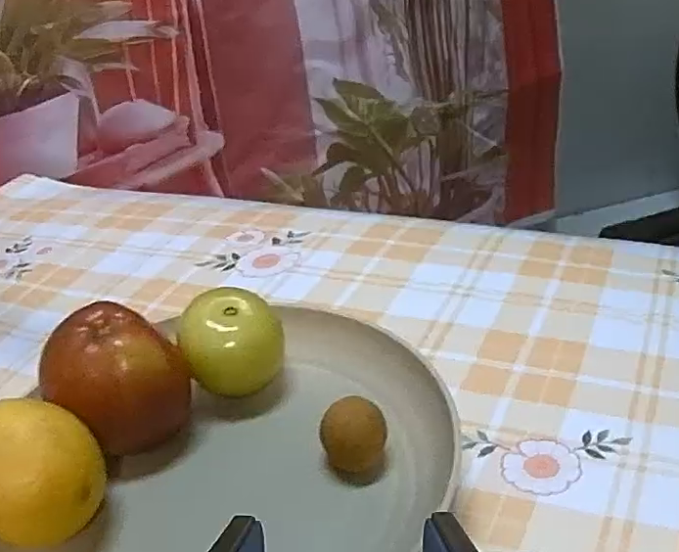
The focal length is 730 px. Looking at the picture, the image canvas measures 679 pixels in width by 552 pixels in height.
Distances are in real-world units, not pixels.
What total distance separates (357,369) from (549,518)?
0.351ft

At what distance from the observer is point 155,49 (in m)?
0.727

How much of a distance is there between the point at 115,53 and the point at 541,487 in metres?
0.626

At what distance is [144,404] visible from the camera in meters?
0.274

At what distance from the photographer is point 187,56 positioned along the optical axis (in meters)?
0.750

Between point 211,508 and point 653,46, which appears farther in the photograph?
point 653,46

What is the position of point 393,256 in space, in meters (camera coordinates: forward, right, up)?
(0.428, 0.032, 0.011)

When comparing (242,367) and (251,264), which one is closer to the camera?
(242,367)

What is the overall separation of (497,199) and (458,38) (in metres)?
0.247

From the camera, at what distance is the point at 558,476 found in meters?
0.261

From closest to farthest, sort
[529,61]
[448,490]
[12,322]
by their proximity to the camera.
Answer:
[448,490], [12,322], [529,61]

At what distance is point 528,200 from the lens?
106.4 cm

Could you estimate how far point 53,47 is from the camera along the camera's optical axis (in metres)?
0.671

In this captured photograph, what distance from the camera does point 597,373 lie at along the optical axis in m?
0.310

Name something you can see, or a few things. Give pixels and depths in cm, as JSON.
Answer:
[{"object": "yellow orange", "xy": [29, 471], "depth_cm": 23.1}, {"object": "red apple", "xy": [116, 376], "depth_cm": 26.9}, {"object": "green apple", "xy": [231, 342], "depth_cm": 30.1}]

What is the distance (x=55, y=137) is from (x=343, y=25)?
13.78 inches

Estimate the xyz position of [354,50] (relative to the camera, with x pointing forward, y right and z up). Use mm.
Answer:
(839, 17, 268)

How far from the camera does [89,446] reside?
249mm
